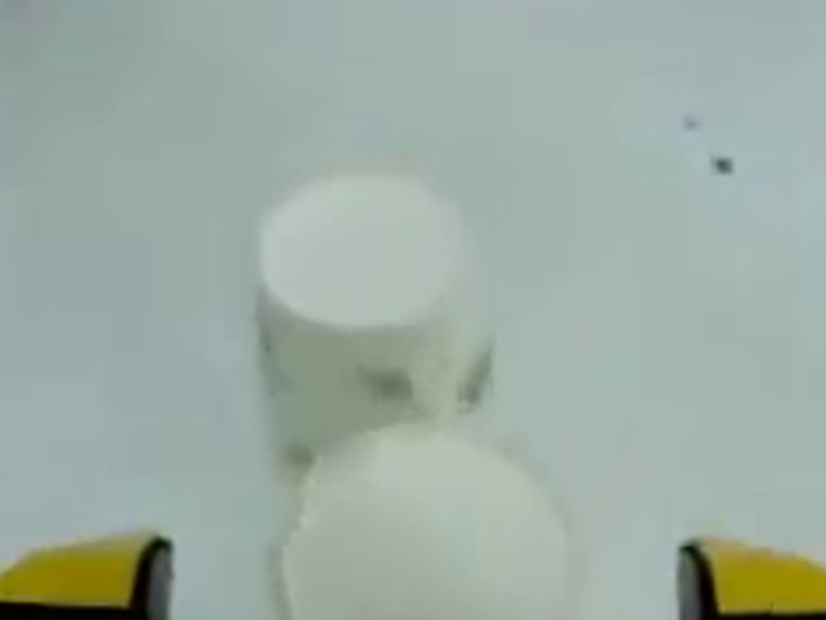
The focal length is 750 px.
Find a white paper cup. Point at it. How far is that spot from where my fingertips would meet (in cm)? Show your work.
Where the fingertips would meet: pixel (478, 526), depth ≈ 12.8 cm
White paper cup: pixel (372, 334), depth ≈ 15.5 cm
Forward = object depth - fingertip depth = 15.5 - 12.8 = 2.7 cm
Right of the fingertips ≈ -2.0 cm
Down from the fingertips ≈ -3.2 cm
Straight-line distance = √(forward² + right² + down²) = √(2.7² + (-2.0)² + (-3.2)²) = 4.6 cm
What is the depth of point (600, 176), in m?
0.314
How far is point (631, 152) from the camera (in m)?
0.327
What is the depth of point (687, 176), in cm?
31.6
